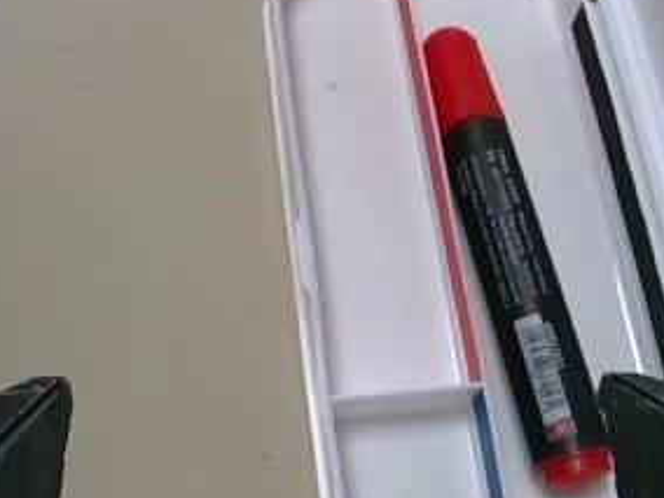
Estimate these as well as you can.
what depth is point (410,64) at
In m, please. No need to be exact. Number only.
Answer:
0.26
which is deeper point (31,309) or point (199,24)
Answer:
point (199,24)
Depth of the red marker at pixel (513,298) from the viewer? In m, please. No need to be exact. Number only.
Answer:
0.22
What depth would a depth sensor at the camera report for point (286,143)? In m, please. No need to be exact. Number only.
Answer:
0.25
What distance is point (92,50) from the camera at? In m, please. No need to be exact. Number only.
Answer:
0.26
How far from the camera would you say point (660,141) is? In m, please. No need to be exact. Number only.
Answer:
0.24
What distance separates point (50,153) from the camera? In m, please. No need to be exact. Number only.
Answer:
0.25
